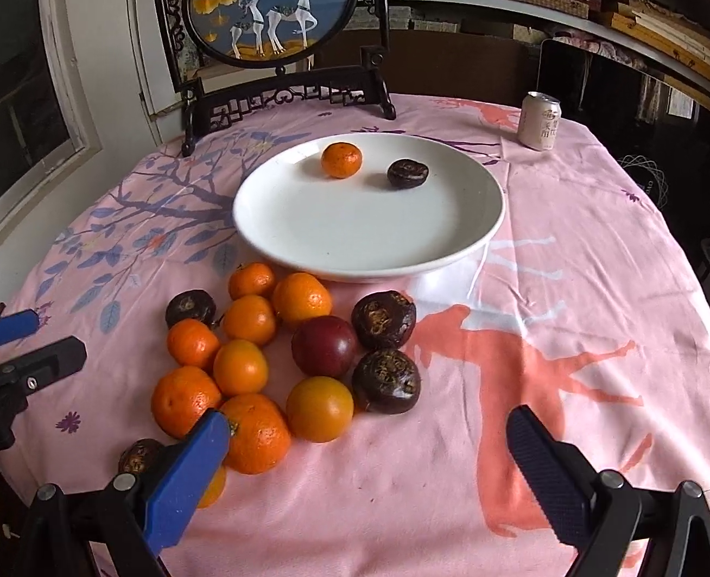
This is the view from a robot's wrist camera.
<question>Depth to point (538, 555), please. (Unit: centimeters)</question>
<answer>Roughly 10.9 cm</answer>
<question>Estimate depth: point (416, 165). (Unit: centimeters)</question>
<answer>Roughly 33.1 cm</answer>
<question>Camera distance of point (518, 213)? (Unit: centimeters)</question>
<answer>Roughly 30.8 cm</answer>
<question>Identify the one closer to the camera: point (400, 228) or point (183, 506).</question>
<answer>Point (183, 506)</answer>
<question>Find the distance between point (424, 417) and the camera. (Unit: centimeters)</question>
<answer>Roughly 17.9 cm</answer>
<question>Report the depth value at point (183, 553). (Unit: centimeters)</question>
<answer>Roughly 12.2 cm</answer>
<question>What is the direct line distance between point (416, 165) and point (183, 506)? (Unit: centimeters)</question>
<answer>Roughly 34.1 cm</answer>
